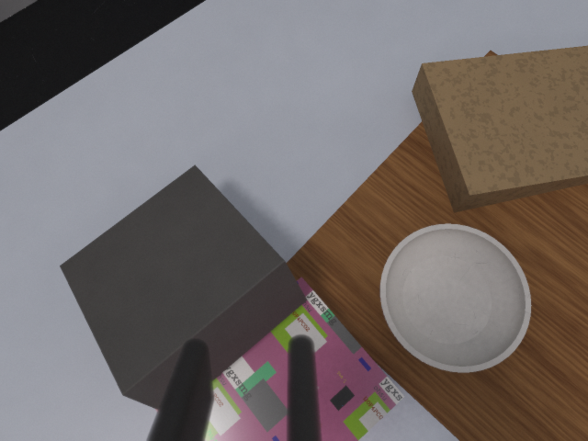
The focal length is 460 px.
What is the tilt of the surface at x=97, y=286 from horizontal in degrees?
20
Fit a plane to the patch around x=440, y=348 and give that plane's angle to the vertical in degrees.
56
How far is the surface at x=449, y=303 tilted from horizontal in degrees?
0
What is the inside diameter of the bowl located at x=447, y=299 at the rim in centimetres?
7.6
